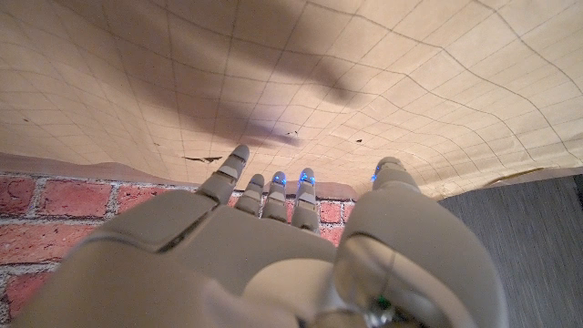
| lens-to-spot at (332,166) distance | 334 millimetres |
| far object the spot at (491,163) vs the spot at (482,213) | The spot at (482,213) |
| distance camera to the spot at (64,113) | 177 millimetres |
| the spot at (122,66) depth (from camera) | 116 millimetres |
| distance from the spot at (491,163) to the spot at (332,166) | 204 millimetres |
